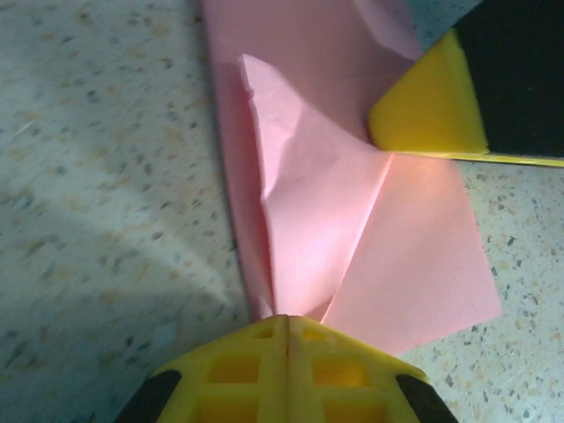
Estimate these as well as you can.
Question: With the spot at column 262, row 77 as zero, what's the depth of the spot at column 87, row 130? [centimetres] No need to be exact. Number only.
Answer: -2

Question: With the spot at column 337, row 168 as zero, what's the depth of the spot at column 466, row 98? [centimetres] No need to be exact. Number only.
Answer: -2

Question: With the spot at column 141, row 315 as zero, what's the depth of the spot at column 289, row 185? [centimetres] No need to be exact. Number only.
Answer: 2

